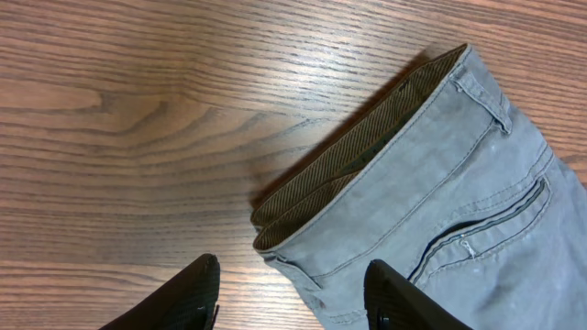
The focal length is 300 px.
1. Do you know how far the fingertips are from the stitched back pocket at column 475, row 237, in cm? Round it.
21 centimeters
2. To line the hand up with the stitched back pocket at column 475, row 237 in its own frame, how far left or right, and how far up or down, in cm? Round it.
15 centimeters right and 9 centimeters down
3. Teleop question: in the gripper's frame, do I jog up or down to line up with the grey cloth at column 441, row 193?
down
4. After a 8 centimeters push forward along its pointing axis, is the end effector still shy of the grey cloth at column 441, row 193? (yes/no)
yes
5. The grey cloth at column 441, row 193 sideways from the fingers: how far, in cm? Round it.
11 centimeters right
